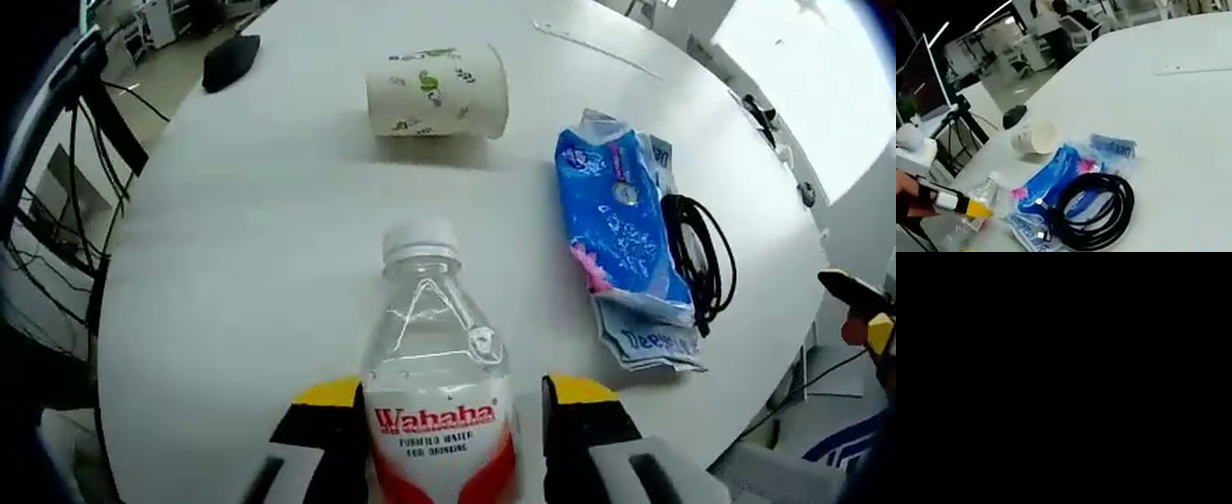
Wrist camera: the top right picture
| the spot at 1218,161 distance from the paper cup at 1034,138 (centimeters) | 32.3 |
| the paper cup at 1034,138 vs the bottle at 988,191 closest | bottle |
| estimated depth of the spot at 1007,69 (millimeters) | 4523 |
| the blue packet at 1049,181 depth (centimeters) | 33.4 |
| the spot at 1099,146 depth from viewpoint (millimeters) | 369 |
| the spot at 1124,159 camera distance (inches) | 12.6 |
